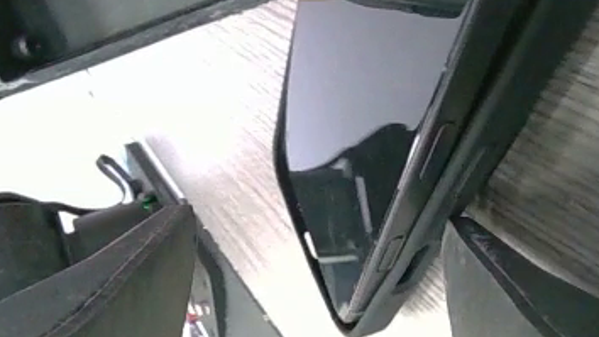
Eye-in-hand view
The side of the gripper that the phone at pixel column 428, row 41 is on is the right.
